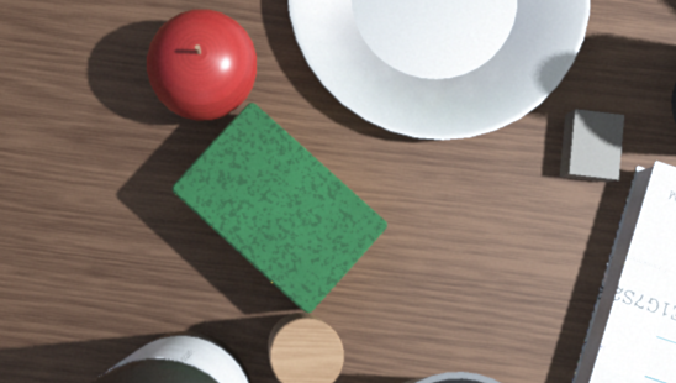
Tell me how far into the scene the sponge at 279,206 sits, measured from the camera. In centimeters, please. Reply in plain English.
The sponge at 279,206 sits about 45.5cm away.
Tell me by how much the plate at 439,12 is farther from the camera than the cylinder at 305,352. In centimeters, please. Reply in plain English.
Roughly 8.0cm farther from the camera.
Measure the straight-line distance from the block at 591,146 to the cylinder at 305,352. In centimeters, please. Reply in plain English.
Straight line: 20.4cm.
